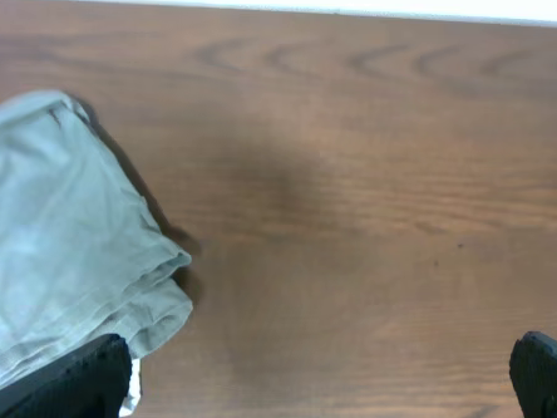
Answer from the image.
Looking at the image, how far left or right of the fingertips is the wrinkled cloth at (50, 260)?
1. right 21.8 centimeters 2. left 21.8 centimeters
2

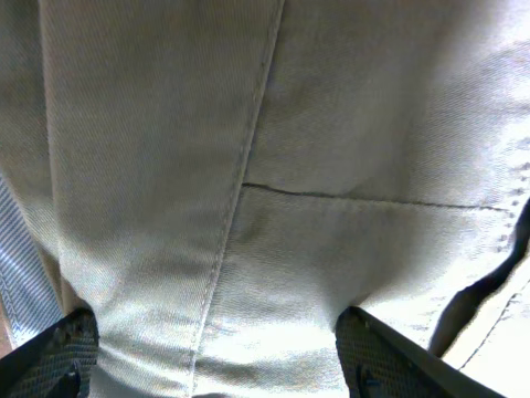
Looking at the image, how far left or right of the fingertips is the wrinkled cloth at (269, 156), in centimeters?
right 1.2 centimeters

